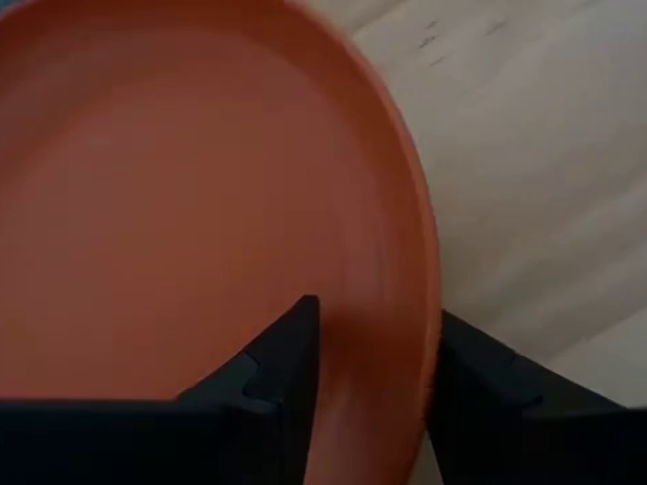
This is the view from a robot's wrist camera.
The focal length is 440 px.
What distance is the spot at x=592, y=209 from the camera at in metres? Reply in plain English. It's about 0.104 m away.
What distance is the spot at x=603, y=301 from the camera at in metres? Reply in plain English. It's about 0.098 m away.
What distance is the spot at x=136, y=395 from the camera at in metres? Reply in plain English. It's about 0.121 m away.
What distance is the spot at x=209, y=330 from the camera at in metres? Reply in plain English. It's about 0.120 m away.
